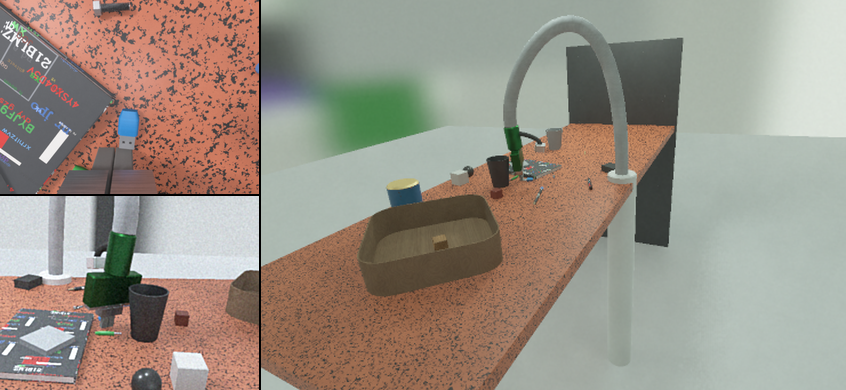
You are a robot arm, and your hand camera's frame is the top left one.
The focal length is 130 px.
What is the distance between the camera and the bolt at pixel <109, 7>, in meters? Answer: ~0.083 meters
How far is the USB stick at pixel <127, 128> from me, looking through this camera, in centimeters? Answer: ~9.4 centimeters
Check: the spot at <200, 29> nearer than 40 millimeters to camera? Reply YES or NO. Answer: NO
